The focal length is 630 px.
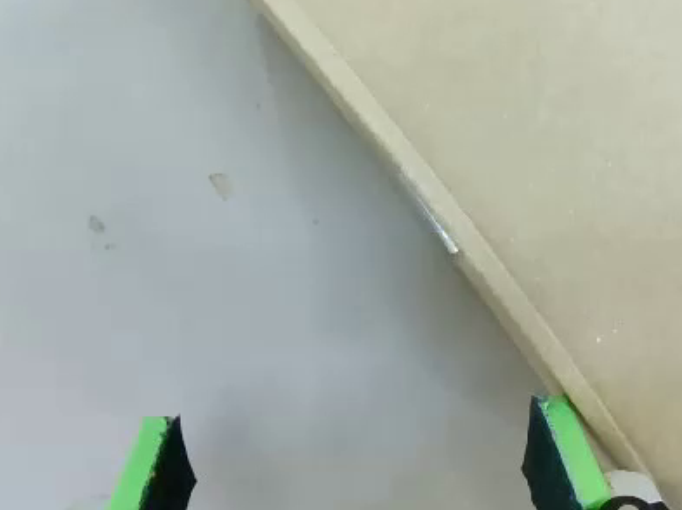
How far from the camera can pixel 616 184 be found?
0.14m

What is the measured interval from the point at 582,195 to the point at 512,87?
0.103ft

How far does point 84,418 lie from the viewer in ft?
0.78

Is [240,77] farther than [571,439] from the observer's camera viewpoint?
Yes

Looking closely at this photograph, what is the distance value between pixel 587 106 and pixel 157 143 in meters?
0.17

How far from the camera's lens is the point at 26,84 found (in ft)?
0.82

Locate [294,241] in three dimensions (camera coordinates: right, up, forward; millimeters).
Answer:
(-18, 5, 241)

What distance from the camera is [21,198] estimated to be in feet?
0.80

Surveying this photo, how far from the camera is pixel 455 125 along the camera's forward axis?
15.4 centimetres

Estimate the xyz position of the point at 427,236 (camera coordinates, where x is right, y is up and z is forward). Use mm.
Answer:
(34, 7, 244)

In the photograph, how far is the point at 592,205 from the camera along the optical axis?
14.5 centimetres

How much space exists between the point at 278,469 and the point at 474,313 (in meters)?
0.10

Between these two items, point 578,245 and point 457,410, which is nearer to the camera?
point 578,245

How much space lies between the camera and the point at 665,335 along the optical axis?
0.466 ft

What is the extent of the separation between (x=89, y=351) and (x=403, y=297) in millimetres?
128

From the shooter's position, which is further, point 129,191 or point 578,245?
point 129,191

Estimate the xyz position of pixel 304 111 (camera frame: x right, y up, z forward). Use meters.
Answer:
(-0.014, 0.058, 0.249)

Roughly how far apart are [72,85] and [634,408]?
0.24 metres

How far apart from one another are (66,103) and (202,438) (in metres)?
0.15

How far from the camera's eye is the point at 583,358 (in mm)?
149

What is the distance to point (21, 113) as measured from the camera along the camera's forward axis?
0.815 feet
